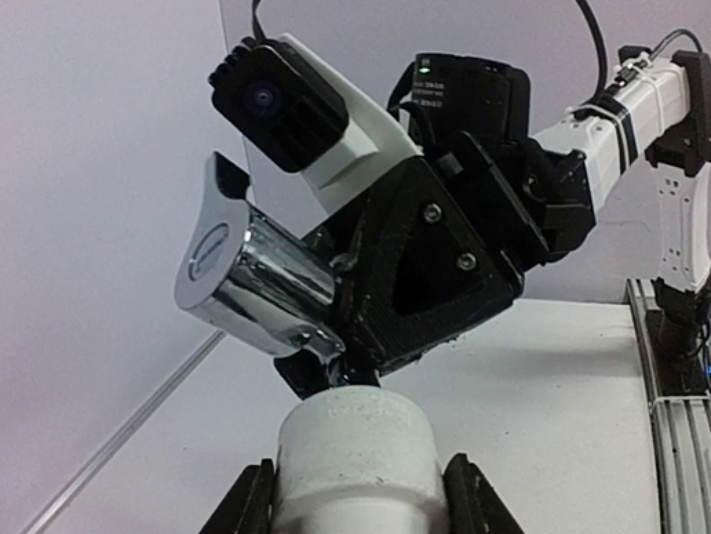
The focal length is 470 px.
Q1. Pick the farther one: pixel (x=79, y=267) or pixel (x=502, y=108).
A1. pixel (x=79, y=267)

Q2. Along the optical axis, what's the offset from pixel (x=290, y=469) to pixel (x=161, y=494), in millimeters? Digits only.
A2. 436

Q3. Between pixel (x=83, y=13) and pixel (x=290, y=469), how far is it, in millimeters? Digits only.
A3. 695

